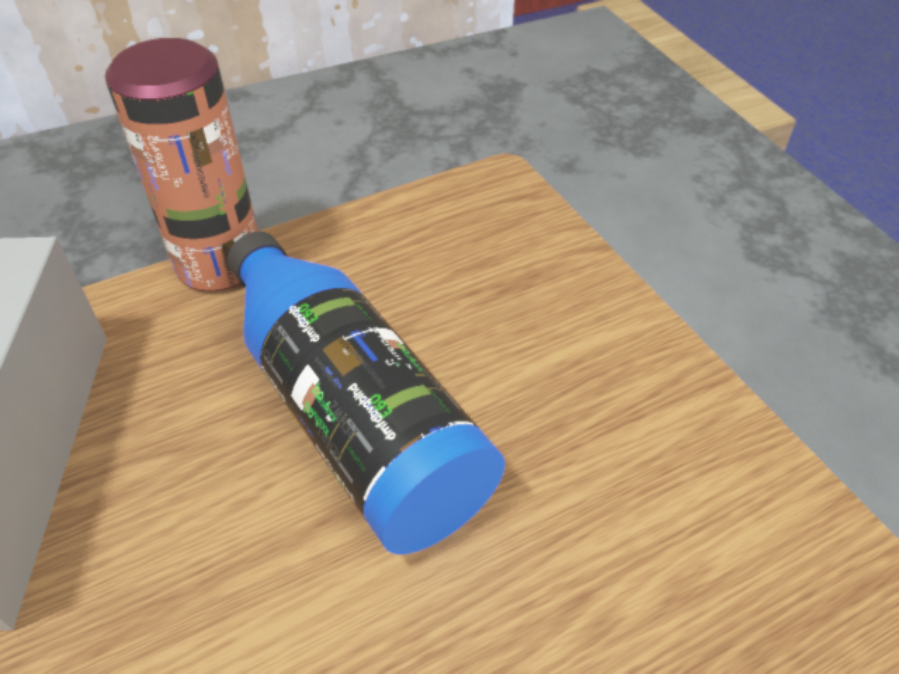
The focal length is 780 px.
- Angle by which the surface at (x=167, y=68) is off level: 0°
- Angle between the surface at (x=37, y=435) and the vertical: 0°
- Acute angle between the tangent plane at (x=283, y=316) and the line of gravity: 60°
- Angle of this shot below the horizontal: 49°
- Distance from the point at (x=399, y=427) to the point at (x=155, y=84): 0.196 meters
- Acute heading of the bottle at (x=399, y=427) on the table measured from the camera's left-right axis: 55°
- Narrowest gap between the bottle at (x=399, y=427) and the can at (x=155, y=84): 0.011 meters
